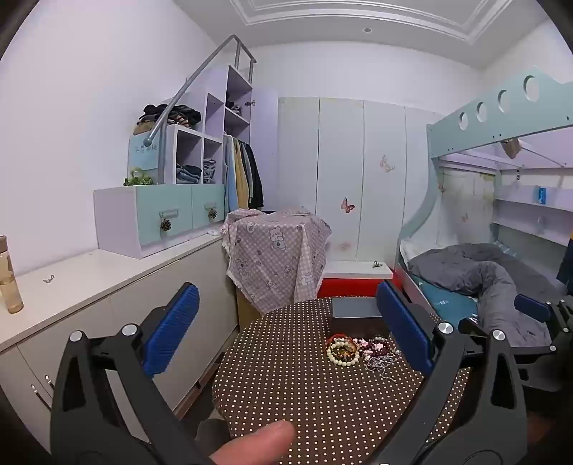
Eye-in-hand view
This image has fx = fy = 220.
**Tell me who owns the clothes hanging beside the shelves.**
I can't tell who owns them from a photo.

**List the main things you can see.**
Clothes, shelves, counter, dotted cover, dark box, beaded jewelry, bed, gray bedding, bottle, gripper parts

**Estimate the distance from the camera to the point seen at (287, 393). In metres, please.**
Roughly 0.29 meters from the viewpoint.

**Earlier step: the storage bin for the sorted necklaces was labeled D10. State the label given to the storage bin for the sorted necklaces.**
D10

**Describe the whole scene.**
This is a bright room with white walls, a long pale counter on the left and shelves of folded and hanging clothes above it. A surface with a dark dotted cover stands in the middle, holding a dark box and some beaded jewelry. On the right is a bed with rumpled gray bedding, and black and blue gripper parts show in the foreground.

**Guess how far pixel (346, 171) is from the lens. In metres, please.**
Maybe 1.81 meters.

**Give me the depth of pixel (213, 73). In metres, please.**
1.30 meters from the camera.

